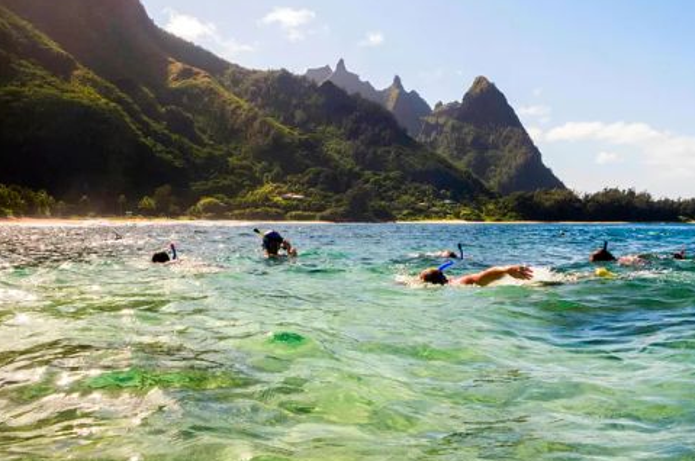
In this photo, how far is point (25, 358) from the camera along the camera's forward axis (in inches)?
292

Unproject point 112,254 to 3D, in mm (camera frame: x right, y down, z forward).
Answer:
(-11036, 1126, 27214)

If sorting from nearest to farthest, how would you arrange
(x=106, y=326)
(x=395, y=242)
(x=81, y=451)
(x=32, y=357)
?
(x=81, y=451)
(x=32, y=357)
(x=106, y=326)
(x=395, y=242)

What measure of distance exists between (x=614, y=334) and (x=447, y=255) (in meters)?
18.8

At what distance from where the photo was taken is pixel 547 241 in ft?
178

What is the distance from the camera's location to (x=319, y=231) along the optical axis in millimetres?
74930

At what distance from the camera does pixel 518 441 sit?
530 centimetres

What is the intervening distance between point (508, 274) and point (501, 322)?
6.77m

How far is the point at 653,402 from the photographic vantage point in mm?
6641

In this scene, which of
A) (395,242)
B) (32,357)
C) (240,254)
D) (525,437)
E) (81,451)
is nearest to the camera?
(81,451)

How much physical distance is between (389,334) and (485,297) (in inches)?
209

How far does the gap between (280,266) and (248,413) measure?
1742 cm

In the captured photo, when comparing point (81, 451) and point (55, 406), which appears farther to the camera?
point (55, 406)

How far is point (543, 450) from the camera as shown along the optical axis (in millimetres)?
5113

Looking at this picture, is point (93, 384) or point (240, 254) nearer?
point (93, 384)

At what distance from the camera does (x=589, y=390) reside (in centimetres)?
709

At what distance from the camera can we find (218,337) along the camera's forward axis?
938cm

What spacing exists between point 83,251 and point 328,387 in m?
25.2

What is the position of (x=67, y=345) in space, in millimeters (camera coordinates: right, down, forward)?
(-3953, 1627, 8172)

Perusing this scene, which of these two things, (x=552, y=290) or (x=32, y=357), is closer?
(x=32, y=357)

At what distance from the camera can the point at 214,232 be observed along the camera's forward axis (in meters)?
62.2

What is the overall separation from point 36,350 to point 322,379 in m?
4.01

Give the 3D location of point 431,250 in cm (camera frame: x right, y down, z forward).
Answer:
(553, 130, 3894)
